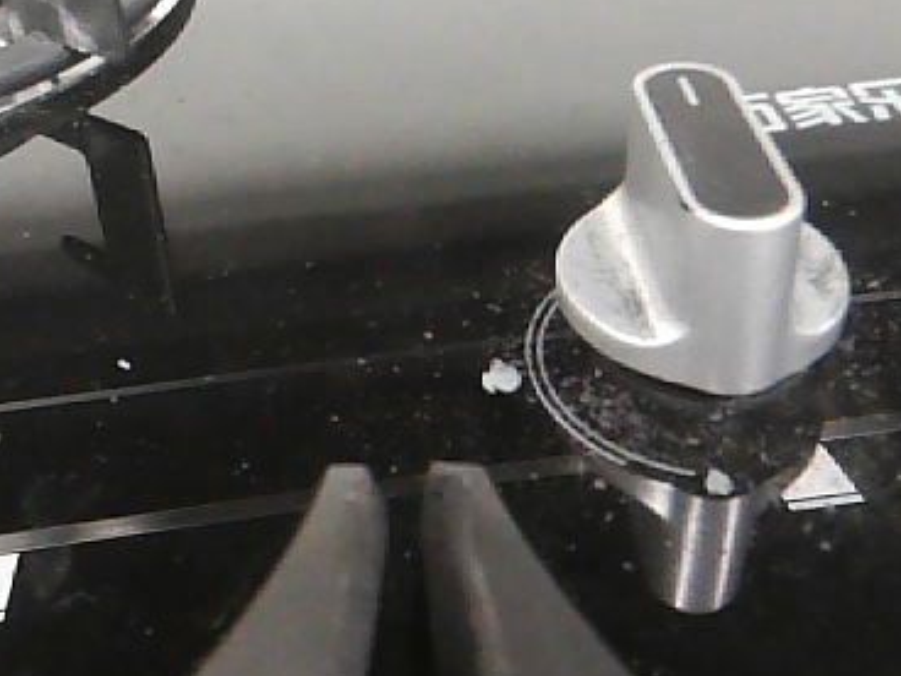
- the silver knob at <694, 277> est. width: 3.7 cm
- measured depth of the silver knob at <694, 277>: 16.3 cm
